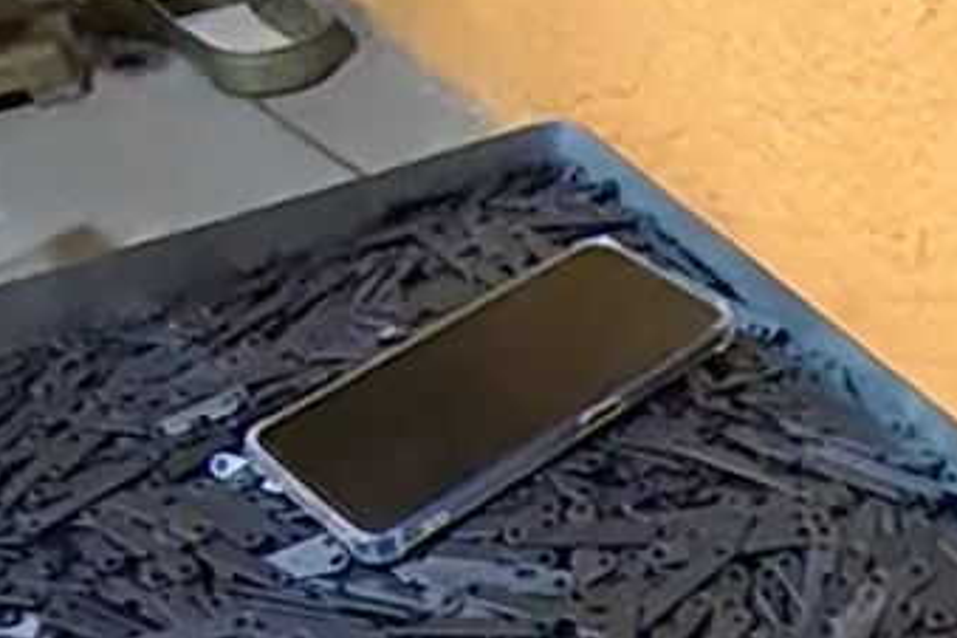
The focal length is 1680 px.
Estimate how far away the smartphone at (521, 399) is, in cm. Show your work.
Edge pixels: (307, 514), (705, 287)
Physical size parallel to the image plane ≈ 16.1 cm
Apparent size = sqrt((705 - 307)^2 + (514 - 287)^2) = 458 px
Depth = focal length * physical size / apparent size = 1680 * 16.1 / 458 = 59.1 cm
